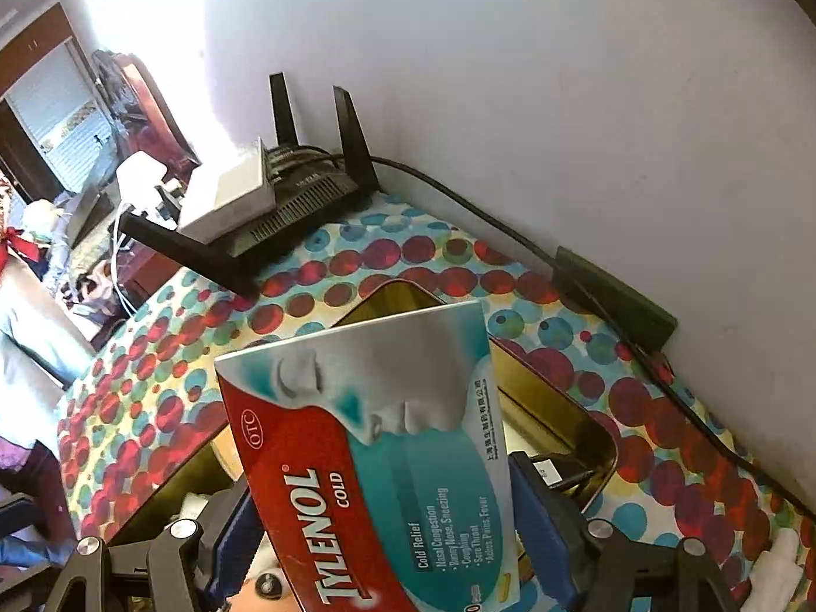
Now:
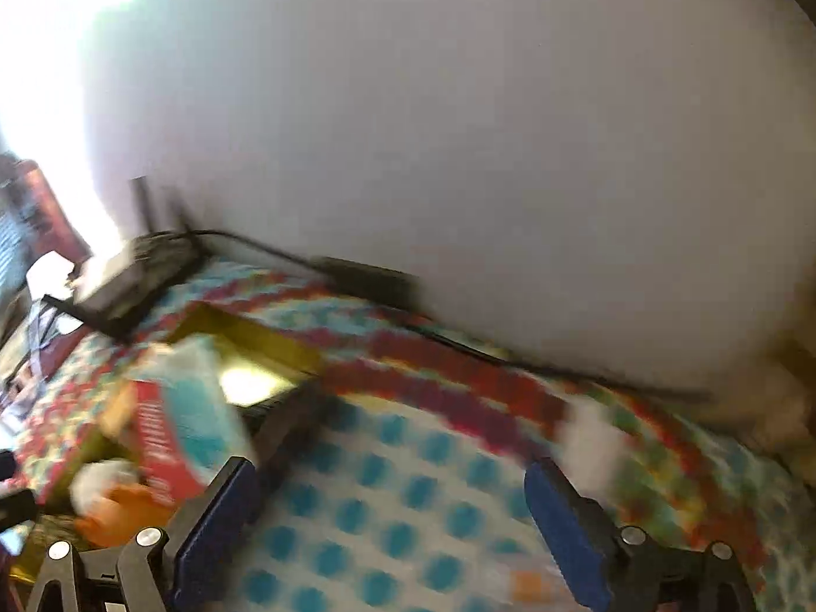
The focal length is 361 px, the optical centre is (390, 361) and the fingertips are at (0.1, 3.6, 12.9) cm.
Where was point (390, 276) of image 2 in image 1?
[645, 306]
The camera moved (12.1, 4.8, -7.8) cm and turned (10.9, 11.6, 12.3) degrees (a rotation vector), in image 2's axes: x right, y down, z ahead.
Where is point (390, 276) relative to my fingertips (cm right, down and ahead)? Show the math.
Match in image 1: (645, 306)
Lens distortion: too large to triangulate
Estimated depth ≈ 30.1 cm
Right of the camera ≈ 0.0 cm
Down from the camera ≈ -7.3 cm
From the fingertips = (right, down, depth) - fingertips = (0.0, -7.3, 30.1) - (0.1, 3.6, 12.9) = (-0.1, -10.9, 17.2) cm
Between the fingers? no
